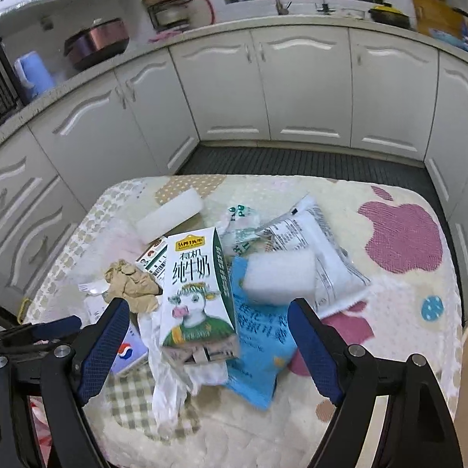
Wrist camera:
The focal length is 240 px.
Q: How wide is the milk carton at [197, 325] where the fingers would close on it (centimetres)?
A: 4.8
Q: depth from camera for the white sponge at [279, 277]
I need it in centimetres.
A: 17.8
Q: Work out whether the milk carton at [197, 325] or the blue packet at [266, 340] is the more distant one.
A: blue packet
